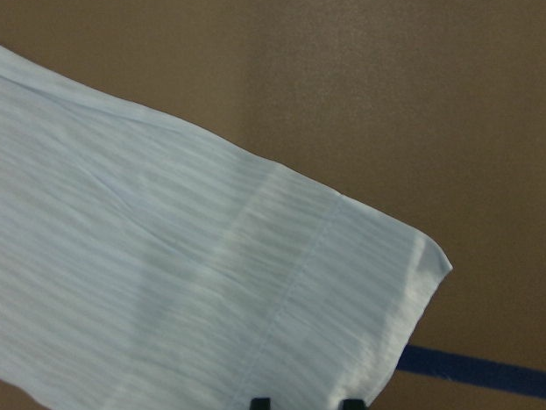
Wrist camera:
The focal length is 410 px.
The range from the camera to the spot at pixel (x=11, y=25) is 168 millimetres.
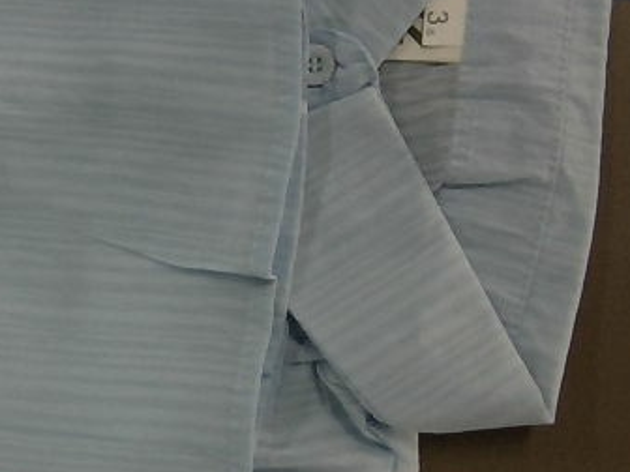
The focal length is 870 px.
The range from the camera to the spot at pixel (x=623, y=349) is 258 millimetres.
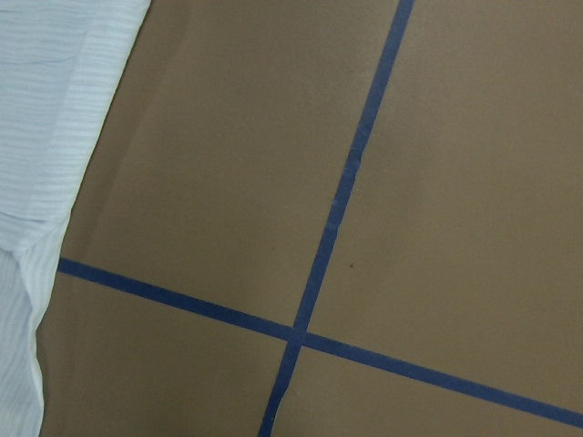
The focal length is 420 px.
The range from the camera to the spot at pixel (x=360, y=368) is 287 millimetres.
